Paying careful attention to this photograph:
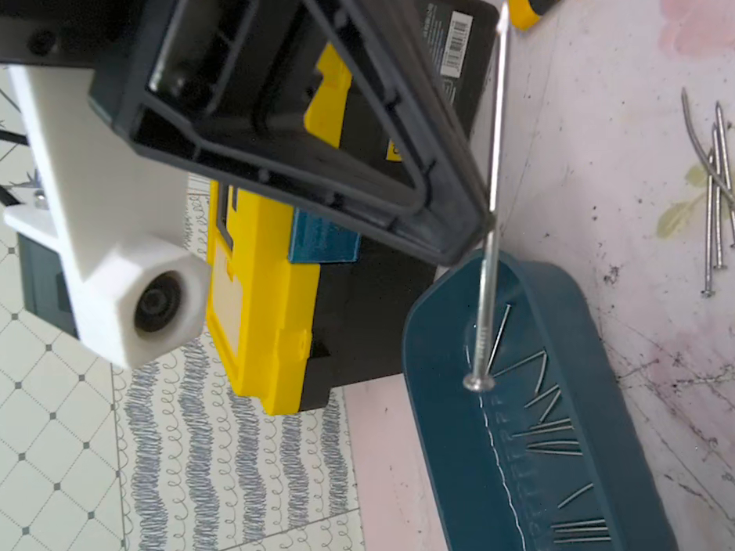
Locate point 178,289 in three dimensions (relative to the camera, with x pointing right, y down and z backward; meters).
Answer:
(-0.059, 0.005, -0.175)

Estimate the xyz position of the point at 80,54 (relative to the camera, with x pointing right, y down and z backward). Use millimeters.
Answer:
(-60, -44, -122)

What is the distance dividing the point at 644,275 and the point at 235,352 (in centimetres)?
33.5

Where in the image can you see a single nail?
[492, 176]

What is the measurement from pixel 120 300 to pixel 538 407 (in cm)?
32.1

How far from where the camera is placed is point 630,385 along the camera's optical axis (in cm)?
32.2

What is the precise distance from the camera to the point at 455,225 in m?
0.109

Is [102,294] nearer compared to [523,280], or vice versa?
[102,294]

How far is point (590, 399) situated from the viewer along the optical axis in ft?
0.969

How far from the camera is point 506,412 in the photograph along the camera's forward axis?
1.380ft

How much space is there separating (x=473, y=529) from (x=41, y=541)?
1.459 feet

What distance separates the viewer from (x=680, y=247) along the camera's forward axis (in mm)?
292

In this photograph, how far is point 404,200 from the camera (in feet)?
0.372

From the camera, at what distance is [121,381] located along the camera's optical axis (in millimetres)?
624

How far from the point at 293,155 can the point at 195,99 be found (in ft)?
0.074

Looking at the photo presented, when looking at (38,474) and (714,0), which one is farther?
(38,474)

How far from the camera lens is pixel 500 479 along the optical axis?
1.372ft

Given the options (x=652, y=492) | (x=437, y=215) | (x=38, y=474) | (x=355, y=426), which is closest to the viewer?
(x=437, y=215)
